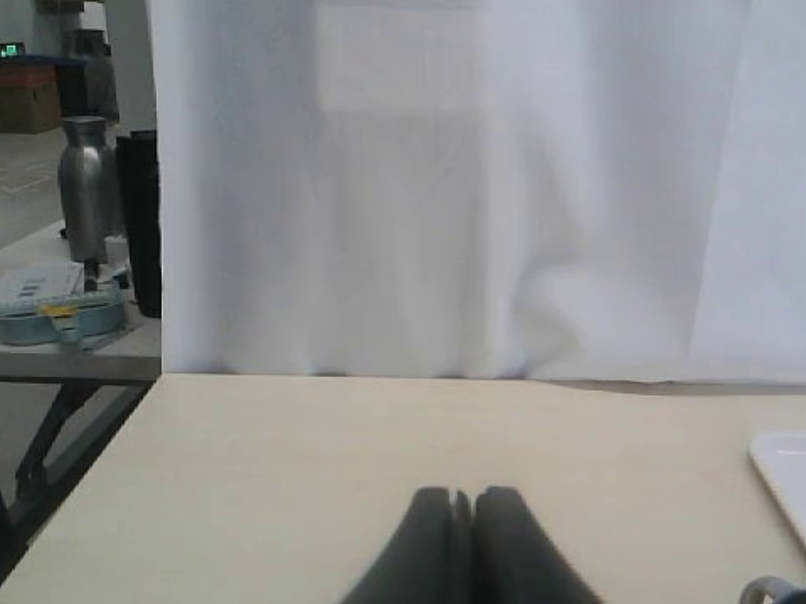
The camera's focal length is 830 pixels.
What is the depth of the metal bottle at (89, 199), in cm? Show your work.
Real size ≈ 17.5 cm
Opposite edges: (81, 117), (96, 258)
Size in the image = √((96 − 81)² + (258 − 117)²) = 142 px
Distance from the camera = focal length × real size / size in the image = 830 × 17.5 / 142 = 102.3 cm
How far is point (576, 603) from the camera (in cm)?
8.5
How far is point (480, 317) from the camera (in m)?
0.696
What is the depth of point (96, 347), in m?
0.811
